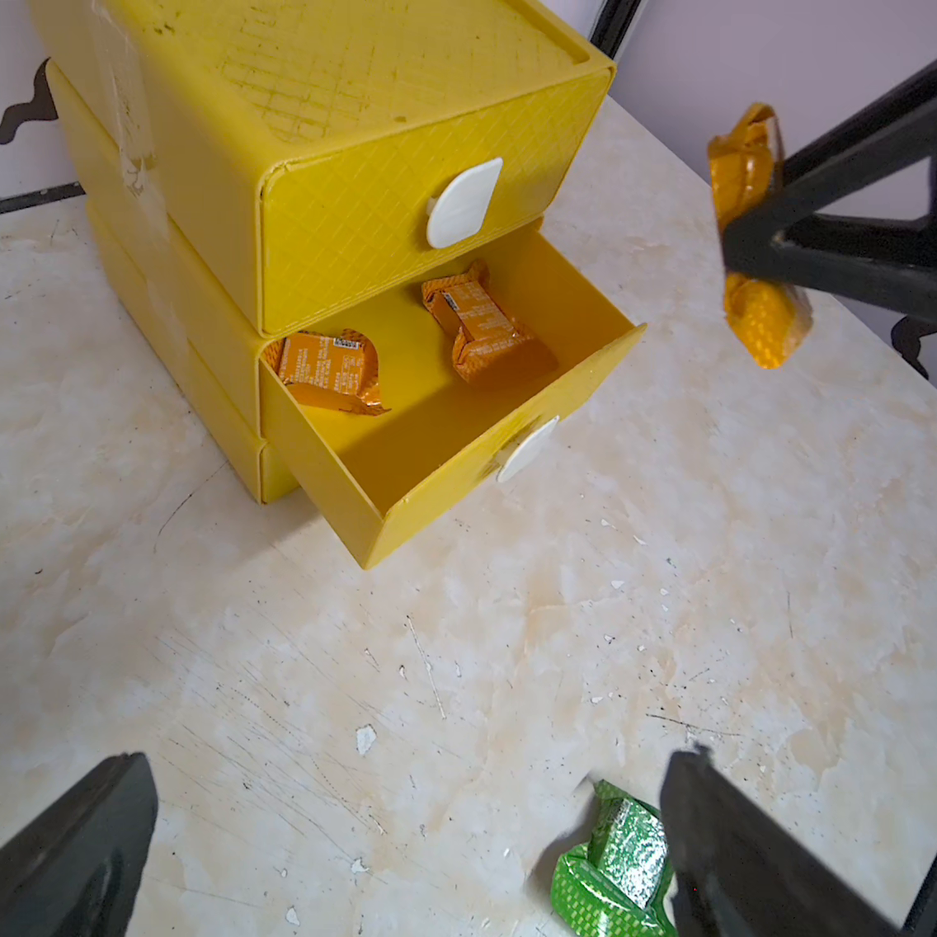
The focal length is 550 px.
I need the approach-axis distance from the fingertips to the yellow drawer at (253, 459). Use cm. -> 21
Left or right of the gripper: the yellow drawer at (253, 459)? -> left
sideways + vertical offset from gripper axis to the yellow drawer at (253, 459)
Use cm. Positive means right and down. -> (-8, 4)
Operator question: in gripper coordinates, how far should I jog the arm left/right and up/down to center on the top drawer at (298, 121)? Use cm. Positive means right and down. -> (-3, -10)
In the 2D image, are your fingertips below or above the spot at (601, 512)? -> below
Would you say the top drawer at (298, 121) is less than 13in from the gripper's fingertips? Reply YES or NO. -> YES
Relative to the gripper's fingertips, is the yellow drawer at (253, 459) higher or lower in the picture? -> higher
